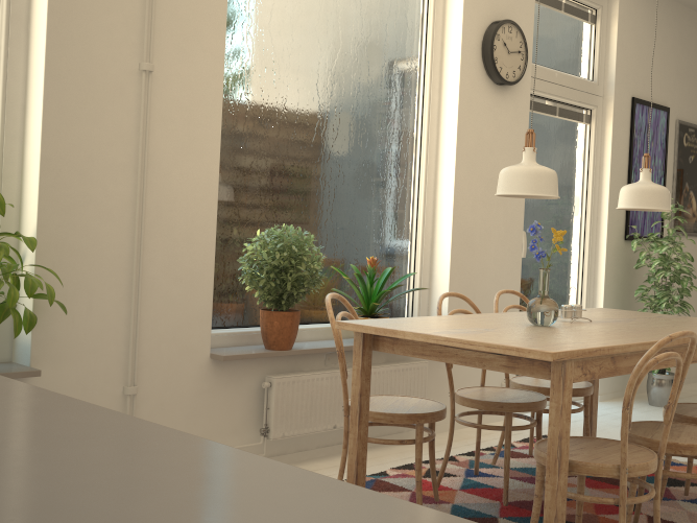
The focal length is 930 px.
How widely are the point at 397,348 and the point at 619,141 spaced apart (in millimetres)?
3632

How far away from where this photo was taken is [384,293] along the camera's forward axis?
4.43m

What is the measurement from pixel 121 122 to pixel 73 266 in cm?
58

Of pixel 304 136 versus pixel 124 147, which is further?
pixel 304 136

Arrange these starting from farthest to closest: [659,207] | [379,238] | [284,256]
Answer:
1. [379,238]
2. [284,256]
3. [659,207]

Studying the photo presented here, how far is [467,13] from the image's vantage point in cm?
500

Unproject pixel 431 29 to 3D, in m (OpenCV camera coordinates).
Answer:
(0.45, -1.27, 5.02)

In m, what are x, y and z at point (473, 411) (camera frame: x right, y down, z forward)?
(0.54, 0.65, 4.01)

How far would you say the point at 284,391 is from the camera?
411cm

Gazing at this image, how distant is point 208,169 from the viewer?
388 cm

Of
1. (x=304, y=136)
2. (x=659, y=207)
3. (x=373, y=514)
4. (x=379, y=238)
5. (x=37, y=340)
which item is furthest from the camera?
(x=379, y=238)

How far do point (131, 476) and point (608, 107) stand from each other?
19.9ft

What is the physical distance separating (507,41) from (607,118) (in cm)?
136

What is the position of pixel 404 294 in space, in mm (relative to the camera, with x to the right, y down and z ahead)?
(305, 181, 5031)

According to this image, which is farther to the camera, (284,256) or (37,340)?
(284,256)

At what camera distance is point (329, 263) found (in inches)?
182

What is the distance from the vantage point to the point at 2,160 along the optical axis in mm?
3437

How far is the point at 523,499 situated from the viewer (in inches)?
148

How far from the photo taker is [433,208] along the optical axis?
5.10 meters

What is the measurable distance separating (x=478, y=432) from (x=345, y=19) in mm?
2121

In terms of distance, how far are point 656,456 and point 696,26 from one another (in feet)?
16.7

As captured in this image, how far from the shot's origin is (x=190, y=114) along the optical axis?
3.80 m

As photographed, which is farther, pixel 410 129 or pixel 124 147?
pixel 410 129
